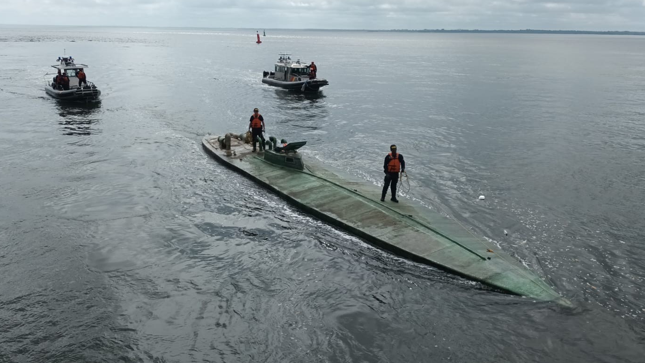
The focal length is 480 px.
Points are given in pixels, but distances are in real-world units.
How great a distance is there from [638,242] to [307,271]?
12.2 m

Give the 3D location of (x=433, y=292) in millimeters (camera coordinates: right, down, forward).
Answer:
(3220, 3242, 14011)

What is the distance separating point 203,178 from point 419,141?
1578 centimetres

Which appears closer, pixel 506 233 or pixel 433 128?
pixel 506 233

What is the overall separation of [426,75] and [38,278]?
2836 inches

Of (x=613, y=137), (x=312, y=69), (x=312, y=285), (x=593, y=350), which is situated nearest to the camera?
(x=593, y=350)

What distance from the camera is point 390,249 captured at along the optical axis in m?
15.8

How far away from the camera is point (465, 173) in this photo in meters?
25.8

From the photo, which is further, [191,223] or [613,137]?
[613,137]

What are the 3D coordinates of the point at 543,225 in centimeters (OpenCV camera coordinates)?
(866, 173, 1896)

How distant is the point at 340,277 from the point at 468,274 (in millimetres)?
3846

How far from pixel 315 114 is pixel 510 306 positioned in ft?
107

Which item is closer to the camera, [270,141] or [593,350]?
[593,350]

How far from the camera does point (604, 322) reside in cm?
1269

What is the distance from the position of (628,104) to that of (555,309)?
144ft

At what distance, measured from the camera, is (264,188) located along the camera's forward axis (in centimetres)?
2231

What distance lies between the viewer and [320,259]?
1628 centimetres

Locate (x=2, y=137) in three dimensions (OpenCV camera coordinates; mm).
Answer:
(-22244, -3087, 33080)

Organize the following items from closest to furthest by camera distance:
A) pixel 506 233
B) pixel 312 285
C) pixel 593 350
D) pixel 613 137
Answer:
pixel 593 350
pixel 312 285
pixel 506 233
pixel 613 137

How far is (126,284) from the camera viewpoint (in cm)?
1473

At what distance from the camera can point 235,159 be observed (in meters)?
26.0

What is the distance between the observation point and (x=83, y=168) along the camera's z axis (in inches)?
1030

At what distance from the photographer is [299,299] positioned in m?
14.0
